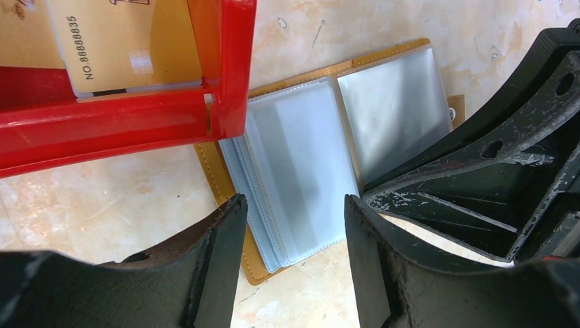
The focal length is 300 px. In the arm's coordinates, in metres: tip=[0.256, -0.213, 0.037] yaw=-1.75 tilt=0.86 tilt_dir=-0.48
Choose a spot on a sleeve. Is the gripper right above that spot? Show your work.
Sleeve: at (300, 154)
Spot straight below the gripper: (285, 196)
Gap right in the picture ≈ 0.009 m
Gap up in the picture ≈ 0.023 m
Picture right, in the arm's axes = (cos(yaw), sin(yaw)) = (cos(-1.75), sin(-1.75)) = (-0.178, -0.984)
Picture up, in the arm's axes = (-sin(yaw), cos(yaw)) = (0.984, -0.178)
Move = gap right × picture right + gap up × picture up = 0.009 × (-0.178, -0.984) + 0.023 × (0.984, -0.178) = (0.021, -0.013) m
Goal = tip + move = (0.256, -0.213) + (0.021, -0.013) = (0.277, -0.226) m
Length of the move = √(0.021² + (-0.013)²) = 0.025 m
Lined up (within 0.02 m)? 0.025 ≥ 0.02, so no
